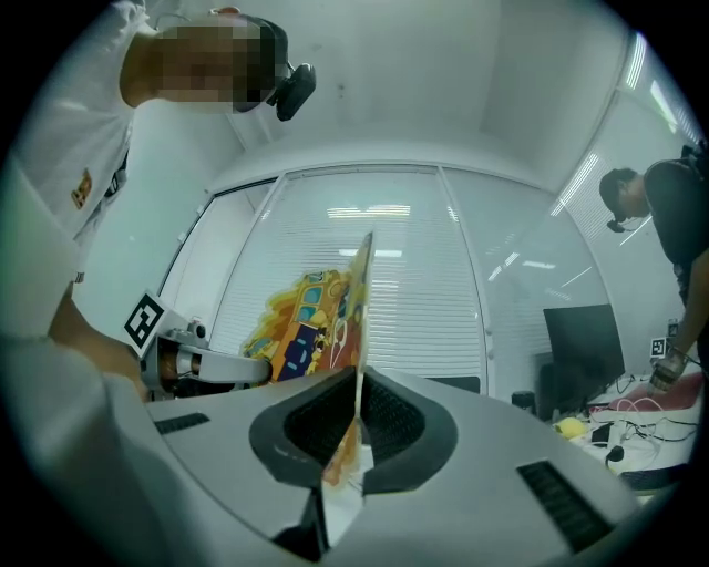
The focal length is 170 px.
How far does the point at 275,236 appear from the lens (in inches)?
35.68

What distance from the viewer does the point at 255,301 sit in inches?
28.49

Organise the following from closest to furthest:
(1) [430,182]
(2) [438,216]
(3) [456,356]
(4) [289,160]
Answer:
(3) [456,356]
(2) [438,216]
(1) [430,182]
(4) [289,160]

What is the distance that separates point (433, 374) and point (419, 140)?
198.8cm

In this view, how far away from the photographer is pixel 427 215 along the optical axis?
868 millimetres

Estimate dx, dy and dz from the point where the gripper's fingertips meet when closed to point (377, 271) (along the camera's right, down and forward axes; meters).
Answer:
(0.099, -0.105, 0.627)

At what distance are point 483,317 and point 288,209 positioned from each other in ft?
4.047

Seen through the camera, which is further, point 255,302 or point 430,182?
point 430,182

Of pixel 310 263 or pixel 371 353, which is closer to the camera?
pixel 371 353

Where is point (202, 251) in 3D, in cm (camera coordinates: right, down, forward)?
(-140.4, -28.9, 118.6)

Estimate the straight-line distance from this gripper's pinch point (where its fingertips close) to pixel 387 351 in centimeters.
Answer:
52.8

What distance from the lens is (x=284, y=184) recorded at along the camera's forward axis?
118.7 cm

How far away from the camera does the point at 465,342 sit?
0.559m

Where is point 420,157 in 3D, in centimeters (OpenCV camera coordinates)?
(53.1, -104.8, 114.5)

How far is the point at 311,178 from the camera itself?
3.825 feet

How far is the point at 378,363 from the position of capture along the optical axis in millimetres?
562

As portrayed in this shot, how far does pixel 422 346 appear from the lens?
577 millimetres

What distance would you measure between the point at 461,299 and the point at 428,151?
1396 mm

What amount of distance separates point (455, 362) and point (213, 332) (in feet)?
3.615

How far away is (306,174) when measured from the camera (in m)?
1.212

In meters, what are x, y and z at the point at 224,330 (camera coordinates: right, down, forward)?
(-0.643, 0.229, 0.673)

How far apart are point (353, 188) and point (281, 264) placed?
69.3cm

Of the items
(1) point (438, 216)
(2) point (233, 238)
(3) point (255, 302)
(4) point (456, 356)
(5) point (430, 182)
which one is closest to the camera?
(4) point (456, 356)

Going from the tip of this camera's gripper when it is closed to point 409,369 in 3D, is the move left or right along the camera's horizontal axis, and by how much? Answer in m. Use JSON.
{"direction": "right", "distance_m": 0.195}

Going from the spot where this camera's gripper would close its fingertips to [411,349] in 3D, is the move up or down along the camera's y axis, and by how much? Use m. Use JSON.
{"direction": "down", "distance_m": 0.190}

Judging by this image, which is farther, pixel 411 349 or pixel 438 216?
pixel 438 216

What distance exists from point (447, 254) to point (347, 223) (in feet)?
1.785
